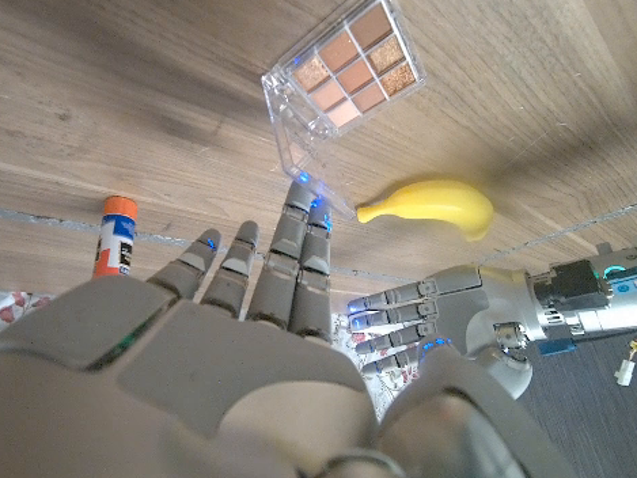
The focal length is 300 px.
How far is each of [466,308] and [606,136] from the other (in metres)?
0.177

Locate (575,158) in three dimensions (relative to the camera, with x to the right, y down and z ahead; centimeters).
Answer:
(23.5, -6.8, 30.6)

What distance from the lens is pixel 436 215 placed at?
0.998 feet

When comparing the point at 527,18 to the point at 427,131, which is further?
the point at 427,131

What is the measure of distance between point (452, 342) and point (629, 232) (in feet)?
1.289

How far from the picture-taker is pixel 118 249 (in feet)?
0.792

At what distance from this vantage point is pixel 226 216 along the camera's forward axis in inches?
12.29

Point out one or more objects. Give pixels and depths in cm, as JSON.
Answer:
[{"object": "eyeshadow palette", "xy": [344, 82], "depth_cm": 18.9}]

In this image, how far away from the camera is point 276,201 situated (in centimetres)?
30.1

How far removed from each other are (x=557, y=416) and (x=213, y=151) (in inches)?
80.78

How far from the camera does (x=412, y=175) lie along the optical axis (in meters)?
0.293

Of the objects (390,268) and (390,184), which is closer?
(390,184)

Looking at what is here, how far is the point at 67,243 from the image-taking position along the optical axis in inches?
12.44

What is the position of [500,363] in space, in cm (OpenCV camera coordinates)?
(16.2, 10.4, 28.4)

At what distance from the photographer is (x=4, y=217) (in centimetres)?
26.2

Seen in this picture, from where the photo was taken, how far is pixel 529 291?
0.279 meters

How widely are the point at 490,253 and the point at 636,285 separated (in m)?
0.293

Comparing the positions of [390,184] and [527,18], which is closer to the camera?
[527,18]
